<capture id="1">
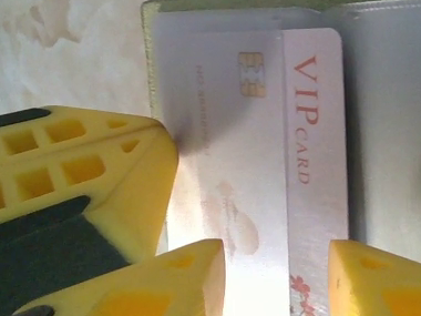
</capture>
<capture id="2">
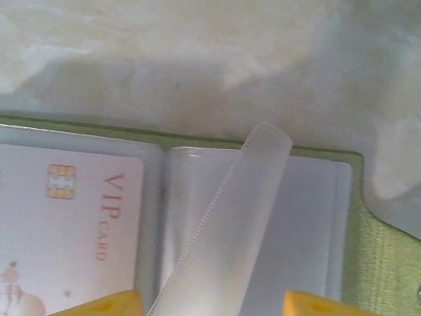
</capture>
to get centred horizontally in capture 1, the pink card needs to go left.
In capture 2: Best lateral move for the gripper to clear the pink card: right.
